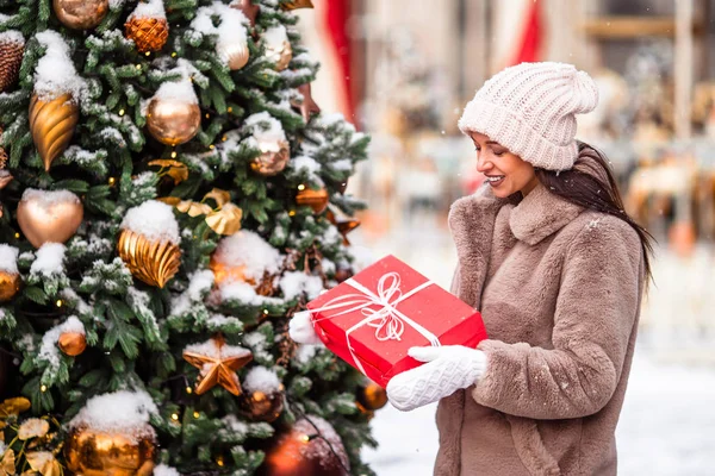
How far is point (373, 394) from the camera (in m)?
5.358
